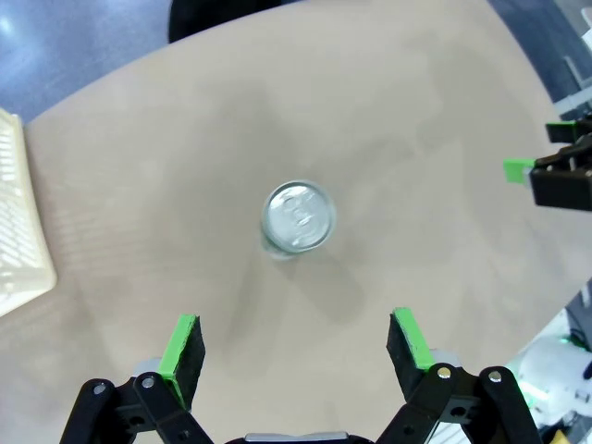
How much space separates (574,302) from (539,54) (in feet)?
6.147

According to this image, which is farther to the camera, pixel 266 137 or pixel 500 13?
pixel 500 13

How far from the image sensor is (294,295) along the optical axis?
36.7 centimetres

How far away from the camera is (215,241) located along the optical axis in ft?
1.188

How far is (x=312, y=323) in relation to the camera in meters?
0.366

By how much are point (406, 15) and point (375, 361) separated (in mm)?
502

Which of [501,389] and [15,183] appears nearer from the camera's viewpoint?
[501,389]

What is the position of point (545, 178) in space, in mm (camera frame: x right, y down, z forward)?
(187, -37, 200)

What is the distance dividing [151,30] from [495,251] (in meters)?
1.516

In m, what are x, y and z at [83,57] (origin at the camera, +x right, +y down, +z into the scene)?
(-0.958, -0.771, 1.167)

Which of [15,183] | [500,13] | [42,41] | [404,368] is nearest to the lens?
[404,368]

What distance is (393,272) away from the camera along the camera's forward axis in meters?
0.384

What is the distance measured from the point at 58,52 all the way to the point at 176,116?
1436mm

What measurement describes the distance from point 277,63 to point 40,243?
0.371m

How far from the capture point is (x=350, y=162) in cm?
39.1

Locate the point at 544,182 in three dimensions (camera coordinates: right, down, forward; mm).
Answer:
(188, -34, 202)

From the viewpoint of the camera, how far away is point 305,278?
14.58 inches

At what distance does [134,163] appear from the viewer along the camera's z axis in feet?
1.177

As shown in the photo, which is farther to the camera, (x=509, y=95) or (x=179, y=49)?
(x=509, y=95)

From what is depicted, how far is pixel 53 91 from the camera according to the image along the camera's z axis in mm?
1141

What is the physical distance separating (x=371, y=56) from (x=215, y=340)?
413mm

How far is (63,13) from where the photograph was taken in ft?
3.828

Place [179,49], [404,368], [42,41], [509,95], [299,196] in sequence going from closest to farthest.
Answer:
[404,368], [299,196], [179,49], [509,95], [42,41]
